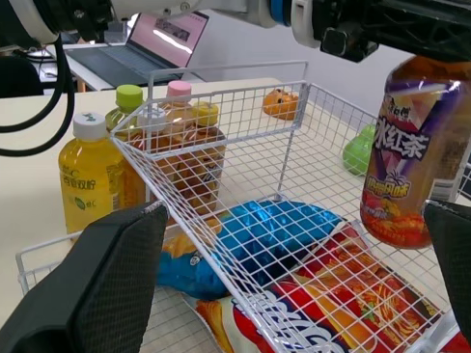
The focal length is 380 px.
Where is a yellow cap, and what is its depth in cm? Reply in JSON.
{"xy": [206, 112], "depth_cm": 41.1}
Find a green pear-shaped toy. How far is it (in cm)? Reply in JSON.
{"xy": [356, 153], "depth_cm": 64.1}
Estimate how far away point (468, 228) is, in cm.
8.3
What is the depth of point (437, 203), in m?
0.10
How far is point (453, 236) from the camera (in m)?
0.09
